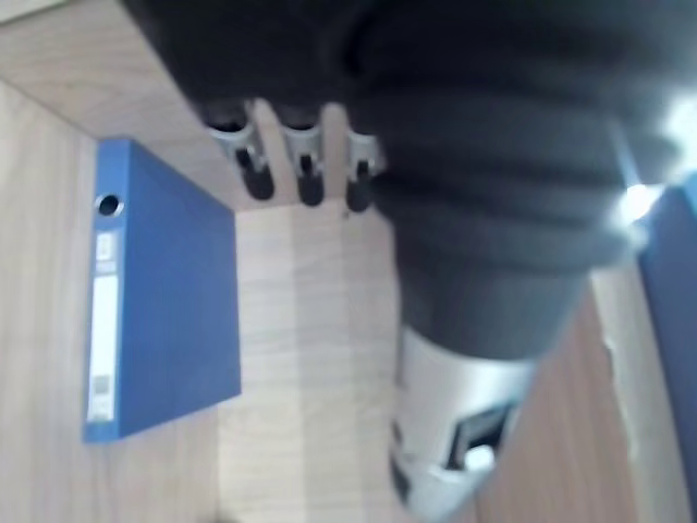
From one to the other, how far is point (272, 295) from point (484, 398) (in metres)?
0.440

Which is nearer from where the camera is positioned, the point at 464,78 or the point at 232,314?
the point at 464,78

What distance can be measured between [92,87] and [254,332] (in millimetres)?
327

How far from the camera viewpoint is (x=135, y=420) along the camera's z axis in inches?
11.93

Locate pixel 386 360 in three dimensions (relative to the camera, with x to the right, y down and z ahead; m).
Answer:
(0.040, 0.127, 0.456)

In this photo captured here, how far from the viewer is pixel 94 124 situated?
295 millimetres

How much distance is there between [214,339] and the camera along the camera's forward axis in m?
0.429

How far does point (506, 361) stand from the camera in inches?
2.55

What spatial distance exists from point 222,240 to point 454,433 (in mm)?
462

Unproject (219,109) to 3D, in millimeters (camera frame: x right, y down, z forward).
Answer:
(-36, -42, 87)

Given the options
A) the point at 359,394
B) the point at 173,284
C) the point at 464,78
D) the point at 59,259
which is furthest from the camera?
the point at 359,394

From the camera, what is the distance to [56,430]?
26.6 cm

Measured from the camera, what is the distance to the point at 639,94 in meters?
0.041

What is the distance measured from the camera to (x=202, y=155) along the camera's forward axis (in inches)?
14.03

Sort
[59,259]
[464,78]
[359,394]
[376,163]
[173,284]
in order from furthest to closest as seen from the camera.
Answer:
[359,394] → [173,284] → [59,259] → [376,163] → [464,78]

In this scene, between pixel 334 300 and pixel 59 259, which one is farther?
pixel 334 300

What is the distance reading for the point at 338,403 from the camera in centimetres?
44.4

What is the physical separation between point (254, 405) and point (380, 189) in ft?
1.539

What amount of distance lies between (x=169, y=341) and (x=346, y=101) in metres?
0.370

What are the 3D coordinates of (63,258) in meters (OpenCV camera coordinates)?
(-0.261, -0.008, 0.294)

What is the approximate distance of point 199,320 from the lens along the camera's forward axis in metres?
0.407

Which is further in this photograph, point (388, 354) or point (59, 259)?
point (388, 354)
